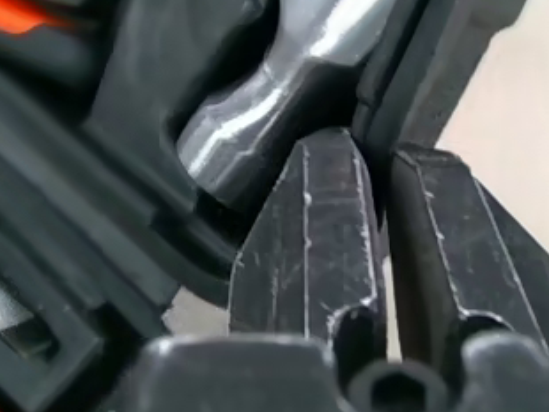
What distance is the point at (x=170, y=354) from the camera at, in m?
0.045

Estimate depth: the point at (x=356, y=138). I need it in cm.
9.4

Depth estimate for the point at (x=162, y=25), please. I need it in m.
0.104

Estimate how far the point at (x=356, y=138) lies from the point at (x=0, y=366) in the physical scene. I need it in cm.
6.8

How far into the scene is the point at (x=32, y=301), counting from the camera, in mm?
119

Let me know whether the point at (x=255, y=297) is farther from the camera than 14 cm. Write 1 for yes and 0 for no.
0

